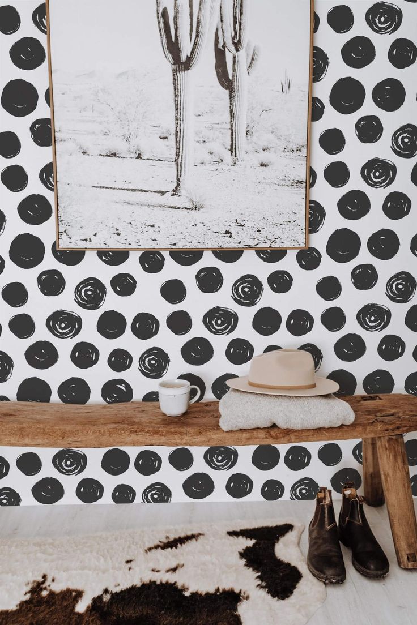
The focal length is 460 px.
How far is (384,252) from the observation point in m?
1.98

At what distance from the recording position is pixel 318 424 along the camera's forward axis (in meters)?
1.61

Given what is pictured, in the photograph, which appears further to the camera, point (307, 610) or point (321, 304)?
point (321, 304)

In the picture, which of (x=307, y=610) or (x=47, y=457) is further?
(x=47, y=457)

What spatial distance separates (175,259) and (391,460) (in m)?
1.12

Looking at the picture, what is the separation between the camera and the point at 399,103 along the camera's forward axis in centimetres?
190

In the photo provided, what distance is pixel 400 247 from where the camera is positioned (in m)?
1.98

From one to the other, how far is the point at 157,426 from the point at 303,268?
89cm

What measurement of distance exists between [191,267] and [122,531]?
109 cm

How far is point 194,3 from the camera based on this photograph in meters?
1.77

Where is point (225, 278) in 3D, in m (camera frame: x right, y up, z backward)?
(0.07, 0.14, -1.96)

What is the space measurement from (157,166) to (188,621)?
1.58 metres

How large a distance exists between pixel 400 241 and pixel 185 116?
40.8 inches

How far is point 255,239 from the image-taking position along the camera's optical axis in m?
1.91

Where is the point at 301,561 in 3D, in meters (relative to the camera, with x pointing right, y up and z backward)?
(0.33, -0.87, -1.62)

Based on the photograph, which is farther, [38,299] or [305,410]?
[38,299]

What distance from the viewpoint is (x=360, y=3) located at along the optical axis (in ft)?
6.04

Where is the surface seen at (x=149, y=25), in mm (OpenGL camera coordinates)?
(-227, 1101, -1777)

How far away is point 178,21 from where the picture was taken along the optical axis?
70.1 inches

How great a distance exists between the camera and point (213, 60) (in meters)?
1.80

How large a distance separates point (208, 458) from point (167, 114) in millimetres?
1452
